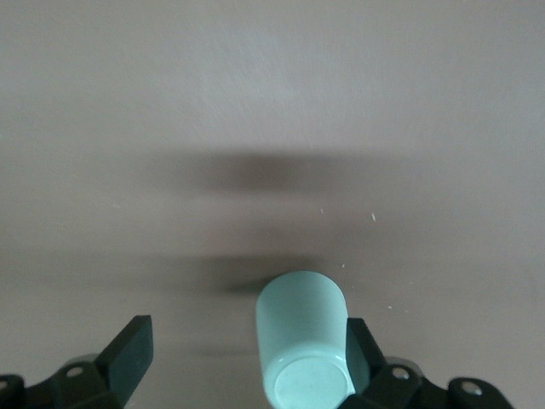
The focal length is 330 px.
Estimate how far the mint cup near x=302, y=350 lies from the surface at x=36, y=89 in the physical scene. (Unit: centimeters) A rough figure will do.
25 cm

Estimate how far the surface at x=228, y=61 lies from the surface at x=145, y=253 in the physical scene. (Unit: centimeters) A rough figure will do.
16 cm

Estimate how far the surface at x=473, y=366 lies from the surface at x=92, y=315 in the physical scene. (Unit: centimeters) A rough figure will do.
33 cm

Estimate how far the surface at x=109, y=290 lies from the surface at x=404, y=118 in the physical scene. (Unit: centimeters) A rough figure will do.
26 cm

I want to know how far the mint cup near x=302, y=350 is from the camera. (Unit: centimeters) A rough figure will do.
18 cm

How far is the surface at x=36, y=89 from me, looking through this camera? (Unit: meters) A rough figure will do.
0.23 m

